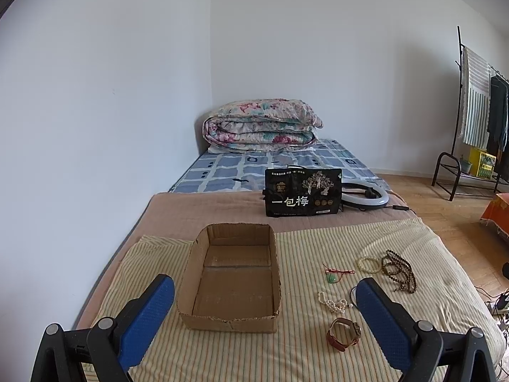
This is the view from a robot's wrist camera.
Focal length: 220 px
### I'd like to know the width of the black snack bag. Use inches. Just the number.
5.8

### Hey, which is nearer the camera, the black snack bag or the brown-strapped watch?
brown-strapped watch

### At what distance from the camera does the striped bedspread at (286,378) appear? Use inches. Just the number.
10.7

